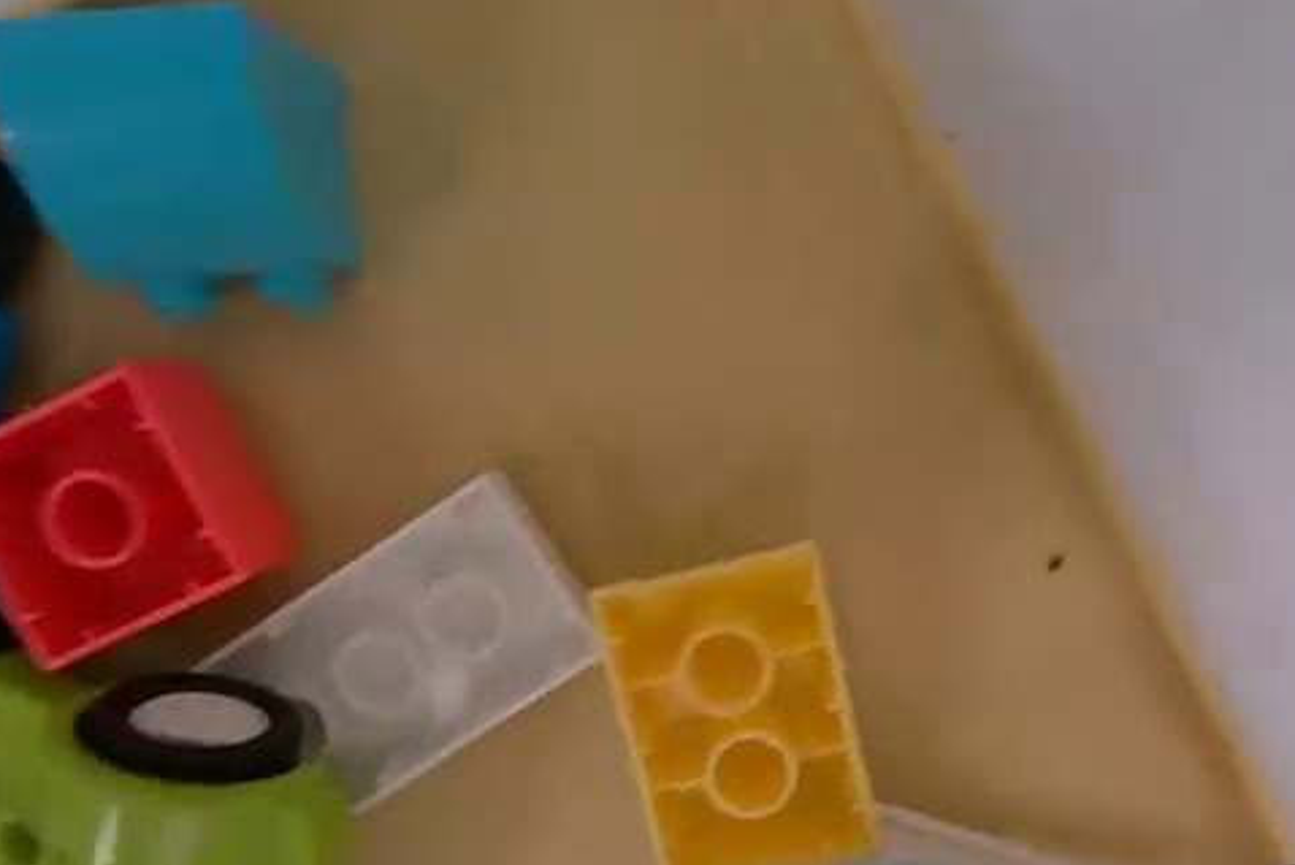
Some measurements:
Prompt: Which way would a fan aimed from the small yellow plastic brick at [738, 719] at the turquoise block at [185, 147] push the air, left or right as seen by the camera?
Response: left

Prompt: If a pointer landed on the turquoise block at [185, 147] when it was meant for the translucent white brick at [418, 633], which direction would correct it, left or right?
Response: right

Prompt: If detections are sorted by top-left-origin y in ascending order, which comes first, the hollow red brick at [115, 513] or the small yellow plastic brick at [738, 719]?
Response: the hollow red brick

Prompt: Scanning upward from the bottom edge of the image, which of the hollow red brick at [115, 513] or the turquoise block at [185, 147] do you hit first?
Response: the hollow red brick

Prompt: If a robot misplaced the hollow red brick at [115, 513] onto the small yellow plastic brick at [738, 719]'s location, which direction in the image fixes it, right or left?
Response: left

